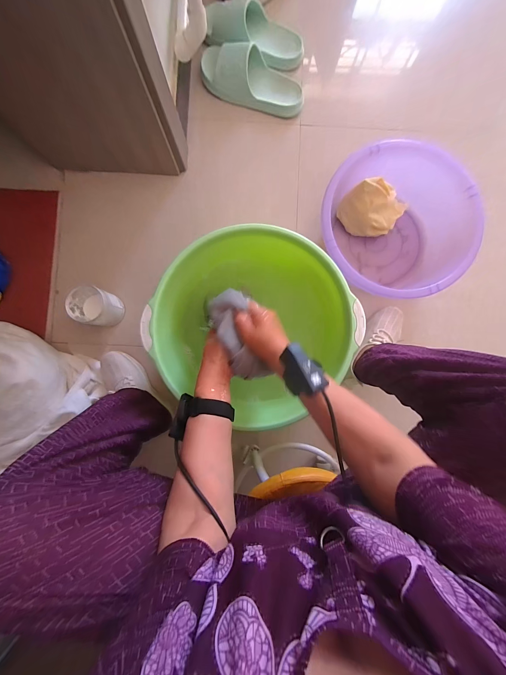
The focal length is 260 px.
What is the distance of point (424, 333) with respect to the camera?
669 mm

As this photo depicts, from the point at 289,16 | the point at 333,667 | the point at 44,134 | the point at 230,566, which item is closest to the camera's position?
the point at 333,667

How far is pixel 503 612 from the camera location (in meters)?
0.154

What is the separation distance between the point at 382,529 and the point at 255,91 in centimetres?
88.9

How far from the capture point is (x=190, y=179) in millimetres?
679

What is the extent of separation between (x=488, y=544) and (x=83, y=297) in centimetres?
72.3

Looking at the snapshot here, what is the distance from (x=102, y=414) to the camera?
17.50 inches

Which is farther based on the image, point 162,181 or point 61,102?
point 162,181

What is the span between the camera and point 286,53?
667 millimetres

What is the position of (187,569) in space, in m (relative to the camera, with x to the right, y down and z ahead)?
(-0.058, 0.207, 0.236)

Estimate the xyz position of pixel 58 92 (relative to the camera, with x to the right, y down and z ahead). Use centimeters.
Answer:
(-35.6, -44.8, 48.2)

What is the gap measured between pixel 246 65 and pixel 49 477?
2.853 feet

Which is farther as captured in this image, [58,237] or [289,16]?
[289,16]

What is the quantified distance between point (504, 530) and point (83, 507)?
1.204 ft

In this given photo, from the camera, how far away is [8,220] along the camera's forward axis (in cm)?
63.8

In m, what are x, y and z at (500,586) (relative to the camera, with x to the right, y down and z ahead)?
(0.152, 0.153, 0.163)

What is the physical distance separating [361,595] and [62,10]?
73.7 cm

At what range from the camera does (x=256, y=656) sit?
6.38 inches

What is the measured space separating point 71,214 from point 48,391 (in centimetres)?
42.9

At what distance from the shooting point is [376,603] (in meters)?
0.180

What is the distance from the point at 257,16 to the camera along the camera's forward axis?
0.651 m

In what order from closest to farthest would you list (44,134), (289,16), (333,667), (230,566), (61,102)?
(333,667)
(230,566)
(61,102)
(44,134)
(289,16)

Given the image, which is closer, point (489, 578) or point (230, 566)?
point (489, 578)
